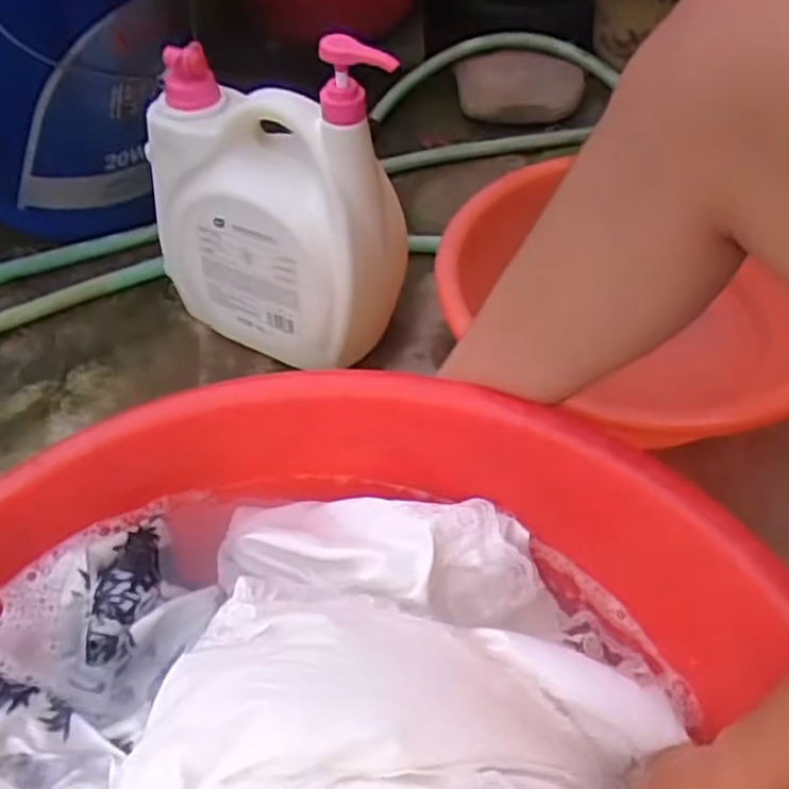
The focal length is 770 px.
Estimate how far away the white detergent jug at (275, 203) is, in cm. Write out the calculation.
Opposite edges: (327, 35), (325, 369)
Real size: about 31.4 cm
Size in the image = sqrt((327 - 325)^2 + (369 - 35)^2) = 334 px
Depth = focal length * real size / size in the image = 770 * 31.4 / 334 = 72.4 cm
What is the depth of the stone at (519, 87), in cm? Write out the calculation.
Opposite edges: (456, 86), (585, 86)
Real size: about 17.9 cm
Size in the image = 585 - 456 = 129 px
Depth = focal length * real size / size in the image = 770 * 17.9 / 129 = 106.8 cm
